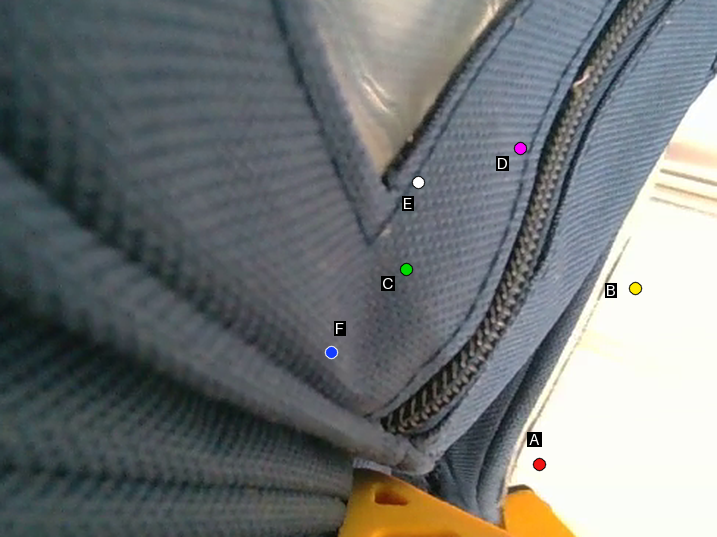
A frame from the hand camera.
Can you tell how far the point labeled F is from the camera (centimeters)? 7.3 centimeters
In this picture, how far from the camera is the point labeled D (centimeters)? 9.4 centimeters
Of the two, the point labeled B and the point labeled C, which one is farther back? The point labeled B
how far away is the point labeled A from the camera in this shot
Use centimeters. 73.6 centimeters
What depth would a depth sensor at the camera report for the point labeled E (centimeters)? 7.8 centimeters
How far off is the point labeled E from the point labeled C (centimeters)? 1.2 centimeters
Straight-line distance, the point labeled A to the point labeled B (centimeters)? 26.6 centimeters
